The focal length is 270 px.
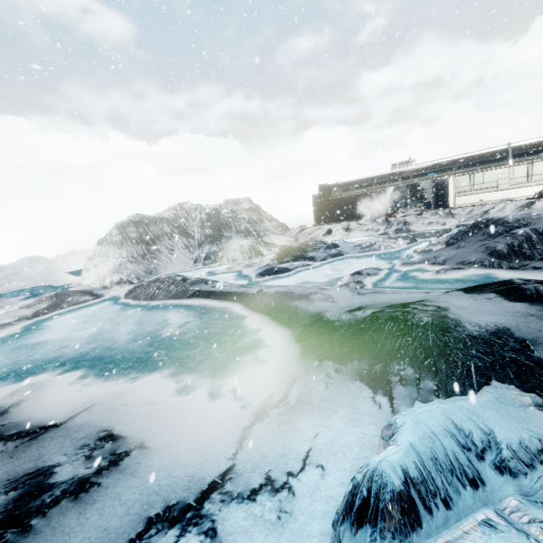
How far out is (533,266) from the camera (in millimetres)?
8695

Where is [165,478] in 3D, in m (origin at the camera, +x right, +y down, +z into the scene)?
(-1.35, 2.65, 3.47)

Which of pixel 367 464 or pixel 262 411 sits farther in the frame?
pixel 262 411

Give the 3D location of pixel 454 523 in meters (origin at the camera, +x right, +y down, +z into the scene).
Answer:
(1.43, 1.97, 2.13)

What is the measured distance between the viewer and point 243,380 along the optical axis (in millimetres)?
5629

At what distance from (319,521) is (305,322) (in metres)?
4.69

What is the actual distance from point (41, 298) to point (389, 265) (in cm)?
1873

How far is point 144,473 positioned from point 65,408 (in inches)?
123

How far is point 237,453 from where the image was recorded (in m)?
3.70

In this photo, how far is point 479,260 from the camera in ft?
32.8

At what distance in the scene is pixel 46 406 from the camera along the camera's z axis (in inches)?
224

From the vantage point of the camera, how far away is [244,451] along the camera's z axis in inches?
146

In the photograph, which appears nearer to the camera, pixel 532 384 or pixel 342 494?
pixel 342 494

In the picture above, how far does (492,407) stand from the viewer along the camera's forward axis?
2.76 m

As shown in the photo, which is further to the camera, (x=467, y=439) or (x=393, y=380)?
(x=393, y=380)

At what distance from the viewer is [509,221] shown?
35.6ft

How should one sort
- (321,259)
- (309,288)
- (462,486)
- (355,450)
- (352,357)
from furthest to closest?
(321,259), (309,288), (352,357), (355,450), (462,486)

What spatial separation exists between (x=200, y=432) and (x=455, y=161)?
1217 inches

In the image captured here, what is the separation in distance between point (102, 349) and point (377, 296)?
29.0ft

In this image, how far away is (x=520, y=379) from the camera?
3834 mm

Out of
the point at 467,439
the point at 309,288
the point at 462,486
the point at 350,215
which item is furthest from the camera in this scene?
the point at 350,215

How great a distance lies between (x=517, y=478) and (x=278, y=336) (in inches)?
208

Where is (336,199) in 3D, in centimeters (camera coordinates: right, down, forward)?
(740, -817, 3094)
